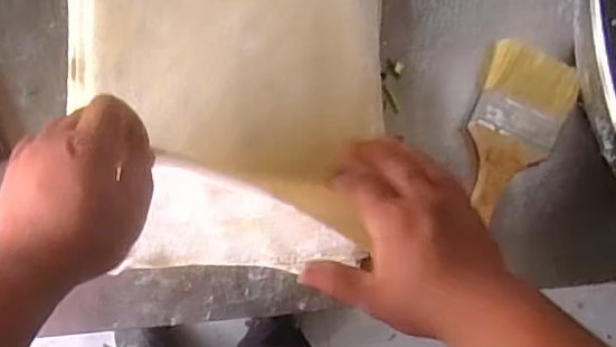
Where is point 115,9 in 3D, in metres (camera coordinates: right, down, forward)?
(-0.154, -0.130, 0.494)

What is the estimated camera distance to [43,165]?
0.356 meters

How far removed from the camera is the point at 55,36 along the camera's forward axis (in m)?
0.501

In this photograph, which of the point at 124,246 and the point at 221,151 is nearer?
the point at 124,246

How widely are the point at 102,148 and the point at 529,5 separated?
376 mm

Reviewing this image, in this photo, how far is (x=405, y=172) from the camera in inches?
17.91

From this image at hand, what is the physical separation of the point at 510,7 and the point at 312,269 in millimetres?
278

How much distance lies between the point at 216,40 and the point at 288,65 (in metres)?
0.062

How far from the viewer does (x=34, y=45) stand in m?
0.500

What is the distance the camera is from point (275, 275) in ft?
1.725

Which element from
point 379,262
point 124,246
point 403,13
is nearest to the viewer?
point 124,246

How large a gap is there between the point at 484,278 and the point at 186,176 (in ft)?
0.767

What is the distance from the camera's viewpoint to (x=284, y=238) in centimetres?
51.2

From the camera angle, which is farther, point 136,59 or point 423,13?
point 423,13

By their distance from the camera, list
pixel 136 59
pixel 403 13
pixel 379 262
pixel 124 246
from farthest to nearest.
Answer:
pixel 403 13 > pixel 136 59 > pixel 379 262 > pixel 124 246

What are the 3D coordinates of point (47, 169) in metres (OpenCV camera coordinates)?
(-0.152, -0.002, 0.354)

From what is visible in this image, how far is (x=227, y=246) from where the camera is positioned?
50.7cm

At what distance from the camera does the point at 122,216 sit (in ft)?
1.244

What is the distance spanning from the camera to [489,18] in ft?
1.810

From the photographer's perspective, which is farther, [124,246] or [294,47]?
[294,47]

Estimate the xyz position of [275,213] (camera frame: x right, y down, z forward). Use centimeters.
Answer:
(-2.8, 3.2, 51.2)

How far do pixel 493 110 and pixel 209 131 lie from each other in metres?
0.230

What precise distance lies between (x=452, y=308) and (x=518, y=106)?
209mm
